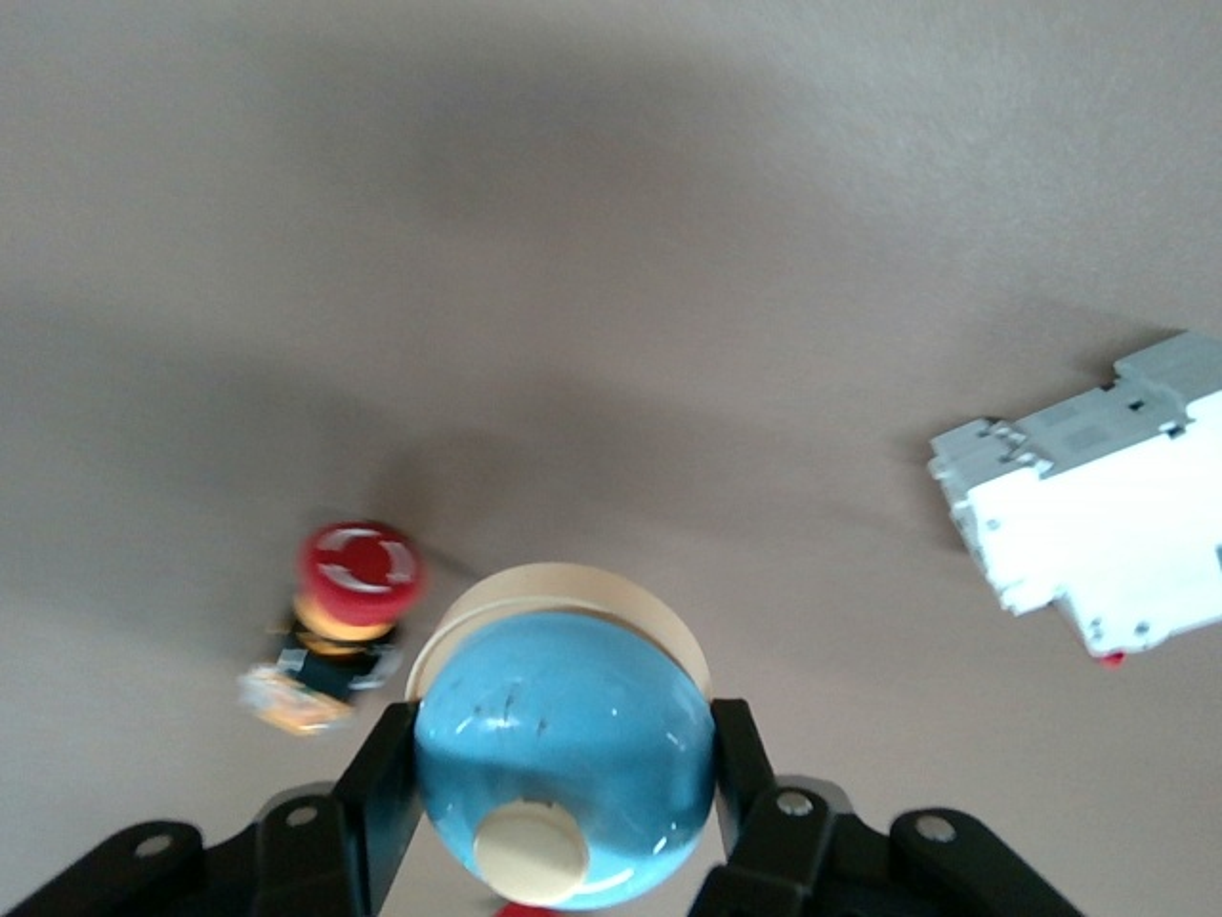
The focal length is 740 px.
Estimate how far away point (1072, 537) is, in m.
0.190
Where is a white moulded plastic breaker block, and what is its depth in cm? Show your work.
Pixel: (1098, 497)
Edges: (1071, 397), (1172, 637)
Span in pixels = √((1172 - 1071)² + (637 - 397)²) = 260 px
Physical span ≈ 7.0 cm
Distance from the camera = focal length · physical span / span in pixels = 740 · 7.0 / 260 = 19.9 cm
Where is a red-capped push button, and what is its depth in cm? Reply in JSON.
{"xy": [344, 602], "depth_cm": 22.6}
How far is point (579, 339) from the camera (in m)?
0.217
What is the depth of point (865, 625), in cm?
24.7
